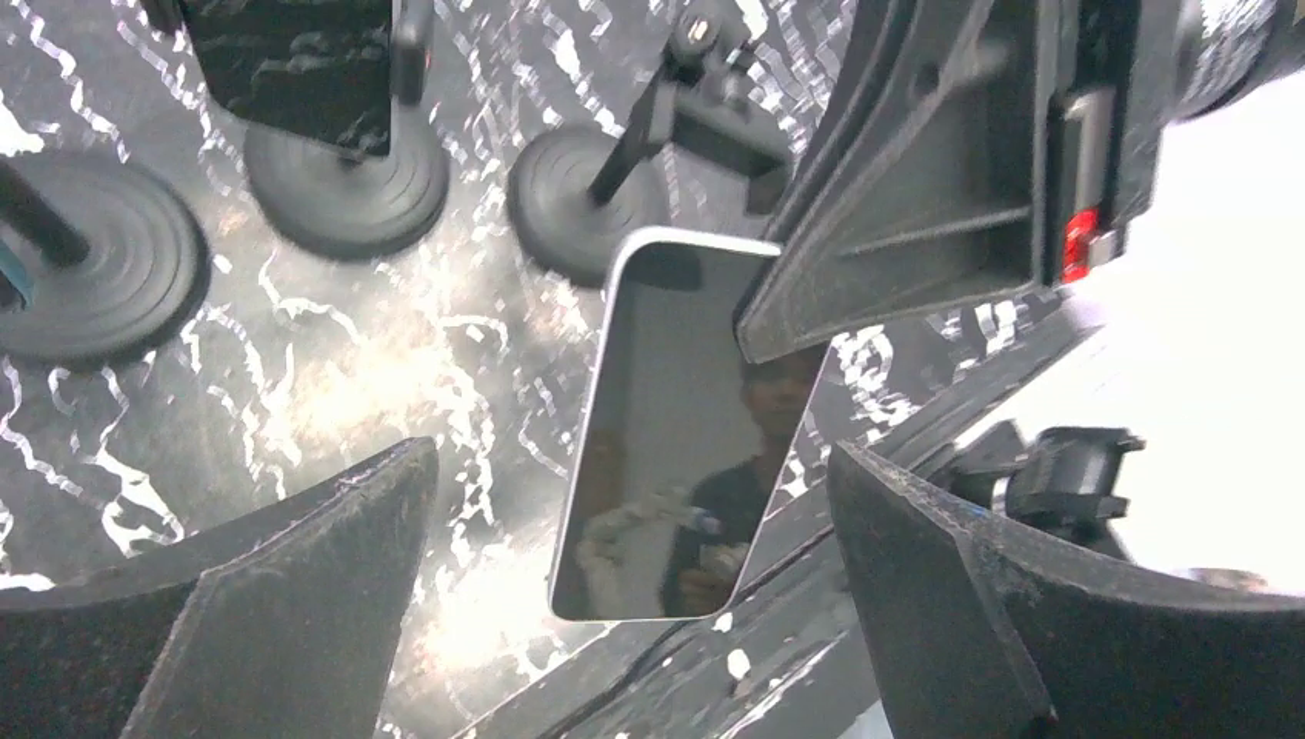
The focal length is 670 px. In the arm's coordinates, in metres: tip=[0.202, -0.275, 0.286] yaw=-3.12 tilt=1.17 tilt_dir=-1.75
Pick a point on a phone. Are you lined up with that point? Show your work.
Phone: pixel (685, 448)
Spot straight below the gripper: (440, 506)
Error right in the image ≈ 0.039 m
Error up in the image ≈ 0.009 m
Image right, in the arm's axes = (cos(yaw), sin(yaw)) = (cos(-3.12), sin(-3.12)) = (-1.000, -0.022)
Image up, in the arm's axes = (-sin(yaw), cos(yaw)) = (0.022, -1.000)
Move = error right × image right + error up × image up = 0.039 × (-1.000, -0.022) + 0.009 × (0.022, -1.000) = (-0.039, -0.010) m
Goal = tip + move = (0.202, -0.275) + (-0.039, -0.010) = (0.163, -0.285) m
Length of the move = √((-0.039)² + (-0.010)²) = 0.040 m
Lined up (within 0.02 m)? 0.040 ≥ 0.02, so no
